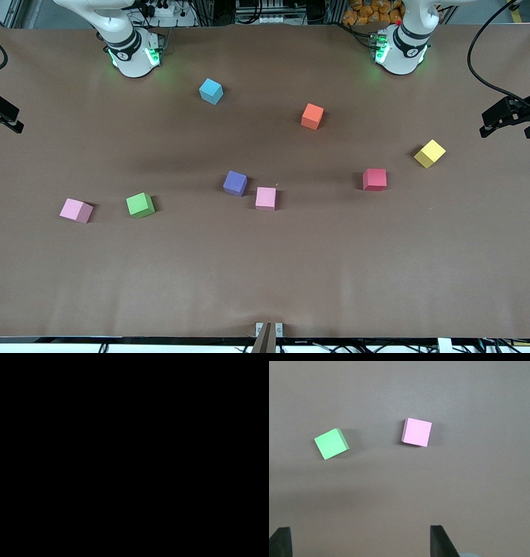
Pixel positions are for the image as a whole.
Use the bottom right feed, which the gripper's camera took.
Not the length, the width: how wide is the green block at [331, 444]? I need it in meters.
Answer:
Approximately 0.068 m.
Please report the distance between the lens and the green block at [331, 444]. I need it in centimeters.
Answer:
Approximately 57.8 cm.
